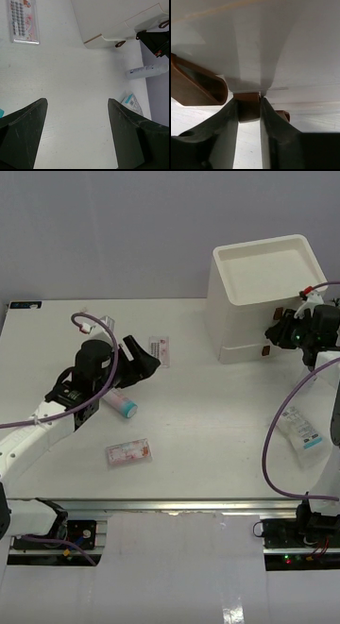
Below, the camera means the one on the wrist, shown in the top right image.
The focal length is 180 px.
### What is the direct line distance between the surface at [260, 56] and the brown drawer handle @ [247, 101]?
roughly 7.0 centimeters

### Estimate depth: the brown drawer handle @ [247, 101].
The brown drawer handle @ [247, 101] sits about 14.8 centimeters away.

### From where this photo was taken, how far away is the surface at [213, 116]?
It's roughly 10.3 centimeters from the lens.

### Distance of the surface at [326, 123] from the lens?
Around 22.8 centimeters.

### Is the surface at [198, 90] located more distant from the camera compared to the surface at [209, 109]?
no

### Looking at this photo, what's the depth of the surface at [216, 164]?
Depth: 7.5 centimeters.

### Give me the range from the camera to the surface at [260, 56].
Maybe 8.5 centimeters.

